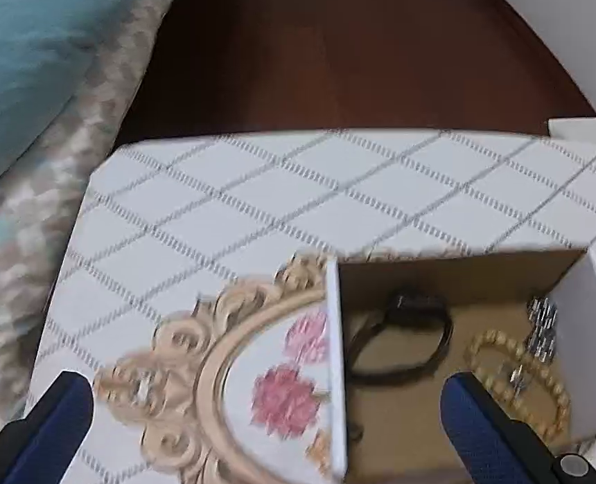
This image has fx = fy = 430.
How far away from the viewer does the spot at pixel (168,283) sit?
~31.1 cm.
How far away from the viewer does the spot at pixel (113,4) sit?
~44.1 cm.
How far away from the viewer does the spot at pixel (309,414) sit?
~25.7 cm.
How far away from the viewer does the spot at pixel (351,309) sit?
~28.3 cm.
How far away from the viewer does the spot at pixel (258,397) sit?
~26.4 cm.
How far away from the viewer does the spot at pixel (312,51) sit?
~121.9 cm.
